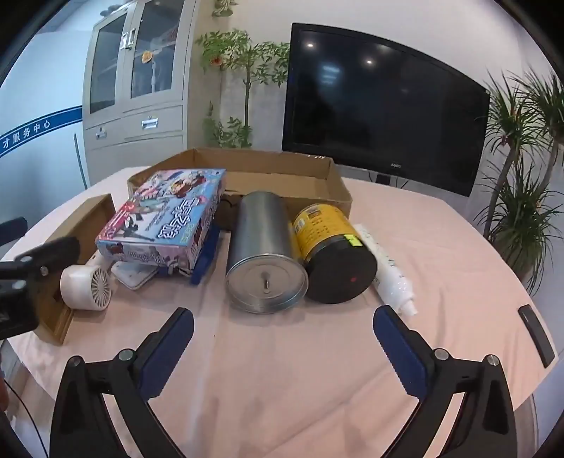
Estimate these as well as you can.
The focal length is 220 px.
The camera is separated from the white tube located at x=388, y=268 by 11 inches.
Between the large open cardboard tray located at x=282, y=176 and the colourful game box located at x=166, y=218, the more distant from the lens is the large open cardboard tray.
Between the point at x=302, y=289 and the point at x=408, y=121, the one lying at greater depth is the point at x=408, y=121.
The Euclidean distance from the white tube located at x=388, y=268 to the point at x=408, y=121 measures 35 inches.
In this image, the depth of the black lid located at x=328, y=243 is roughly 9 inches.
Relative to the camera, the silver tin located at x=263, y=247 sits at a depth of 9 inches.
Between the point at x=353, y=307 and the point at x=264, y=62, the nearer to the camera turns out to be the point at x=353, y=307.
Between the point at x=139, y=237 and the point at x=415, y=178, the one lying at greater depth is the point at x=415, y=178.
